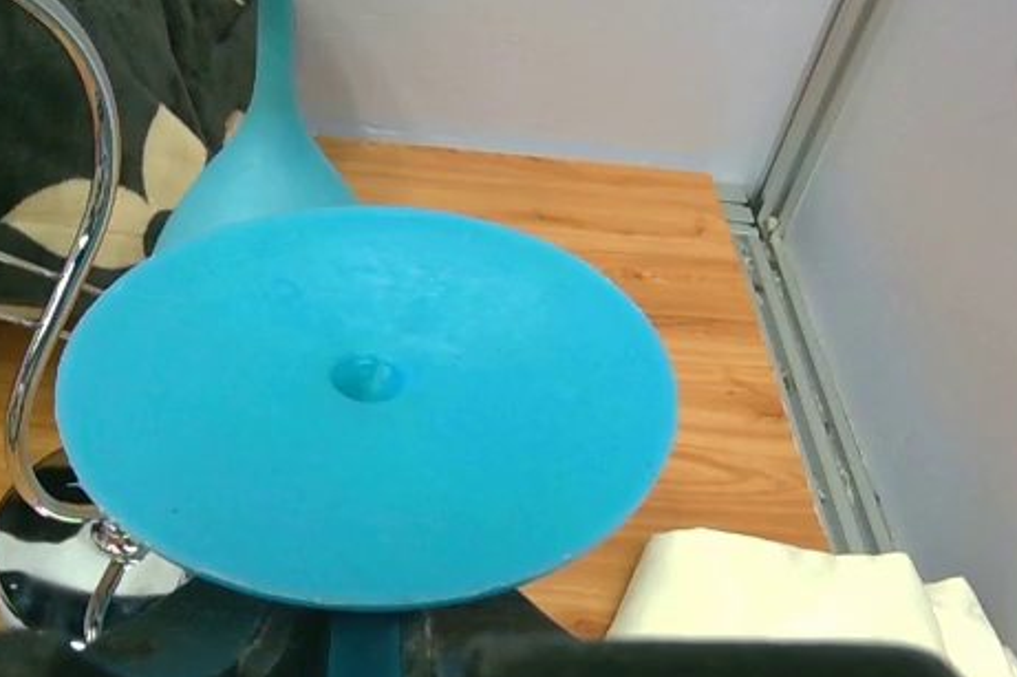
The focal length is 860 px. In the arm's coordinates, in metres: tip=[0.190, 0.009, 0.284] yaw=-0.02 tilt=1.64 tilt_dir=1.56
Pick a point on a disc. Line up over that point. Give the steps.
Disc: pixel (340, 406)
Going straight down, the gripper lands at: (368, 490)
Gap right in the image: about -0.005 m
Gap up in the image: about -0.021 m, after correcting for the viewing angle (in raw pixels, the point is above the landing spot)
Image right, in the arm's axes = (cos(yaw), sin(yaw)) = (cos(-0.02), sin(-0.02)) = (1.000, -0.020)
Image up, in the arm's axes = (-sin(yaw), cos(yaw)) = (0.020, 1.000)
Move = gap right * image right + gap up * image up = -0.005 * (1.000, -0.020) + (-0.021) * (0.020, 1.000) = (-0.005, -0.021) m
Target = tip + move = (0.190, 0.009) + (-0.005, -0.021) = (0.185, -0.012) m
Distance to move = sqrt((-0.005)^2 + (-0.021)^2) = 0.022 m
Lined up before the move (within 0.02 m)? 0.022 >= 0.02, so no
